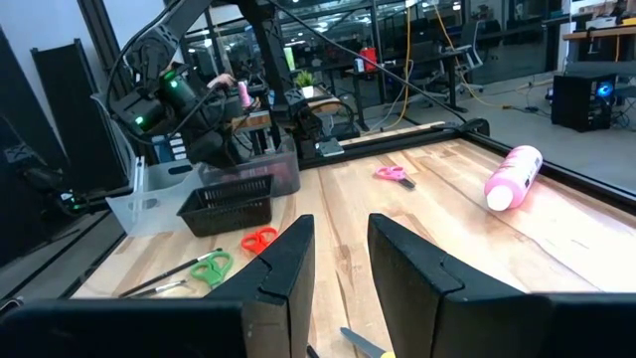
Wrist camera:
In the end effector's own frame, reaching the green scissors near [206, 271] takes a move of 16 cm to the left, 21 cm down and 26 cm forward.
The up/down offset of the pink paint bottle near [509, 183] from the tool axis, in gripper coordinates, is 10 cm down.
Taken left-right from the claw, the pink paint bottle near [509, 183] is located 24 cm to the right.
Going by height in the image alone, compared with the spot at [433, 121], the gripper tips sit lower.
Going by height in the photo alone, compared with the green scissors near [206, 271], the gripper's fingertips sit higher.
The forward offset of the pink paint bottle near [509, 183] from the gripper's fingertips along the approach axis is 30 cm.
